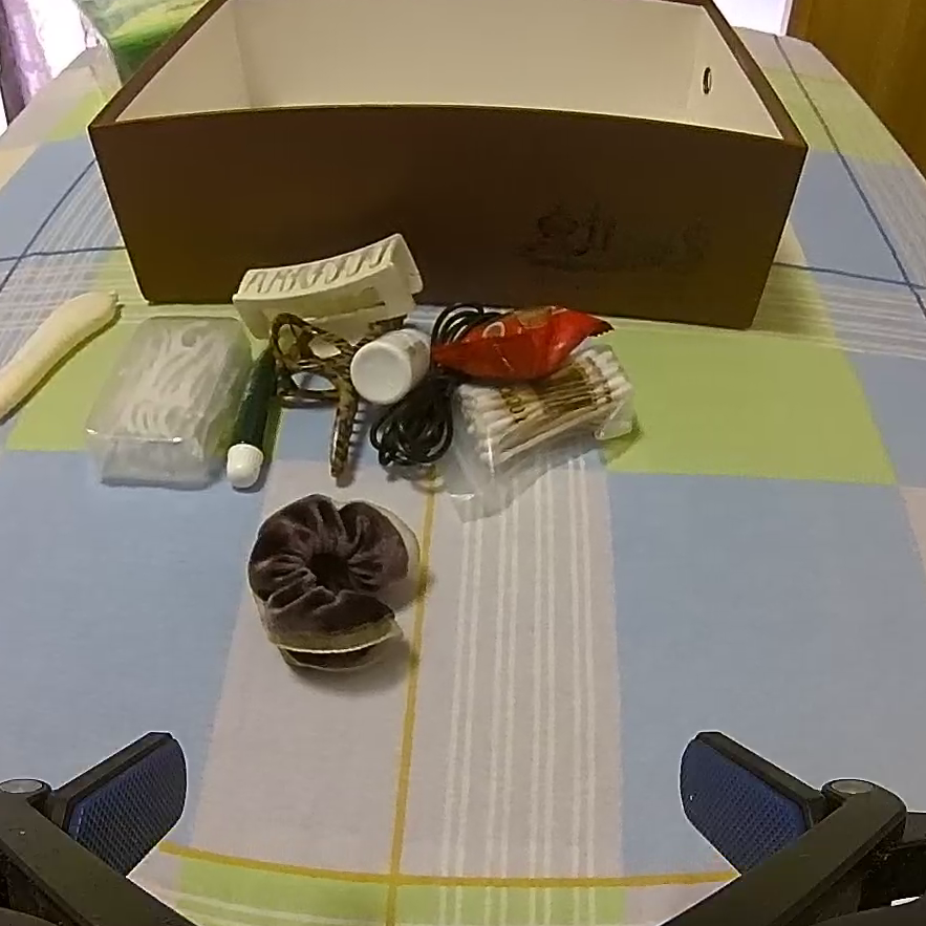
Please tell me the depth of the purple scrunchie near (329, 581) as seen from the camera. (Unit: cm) Approximately 27.4 centimeters.
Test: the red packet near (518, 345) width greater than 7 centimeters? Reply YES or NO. NO.
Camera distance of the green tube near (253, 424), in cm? Roughly 34.0 centimeters from the viewpoint.
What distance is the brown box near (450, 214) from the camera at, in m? It's about 0.328 meters away.
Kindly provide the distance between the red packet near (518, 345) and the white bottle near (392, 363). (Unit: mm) 53 millimeters or so.
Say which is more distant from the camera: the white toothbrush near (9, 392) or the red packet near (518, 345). It would be the white toothbrush.
